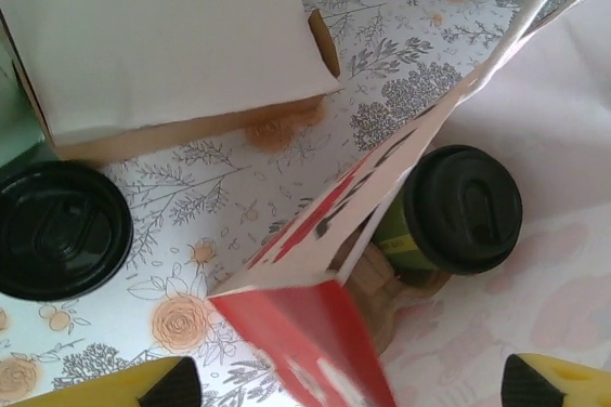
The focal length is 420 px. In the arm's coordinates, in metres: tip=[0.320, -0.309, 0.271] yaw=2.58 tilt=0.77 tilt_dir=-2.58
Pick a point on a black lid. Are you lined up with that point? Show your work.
Black lid: at (61, 217)
Going straight down, the gripper lands at: (222, 334)
Offset right in the image ≈ -0.111 m
Offset up in the image ≈ 0.079 m
Image right, in the arm's axes = (cos(yaw), sin(yaw)) = (cos(2.58), sin(2.58)) = (-0.846, 0.533)
Image up, in the arm's axes = (-sin(yaw), cos(yaw)) = (-0.533, -0.846)
Move = offset right × image right + offset up × image up = -0.111 × (-0.846, 0.533) + 0.079 × (-0.533, -0.846) = (0.052, -0.126) m
Goal = tip + move = (0.320, -0.309) + (0.052, -0.126) = (0.372, -0.435) m
Distance to move = √(0.052² + (-0.126)²) = 0.136 m
Lined up (within 0.02 m)? 0.136 ≥ 0.02, so no
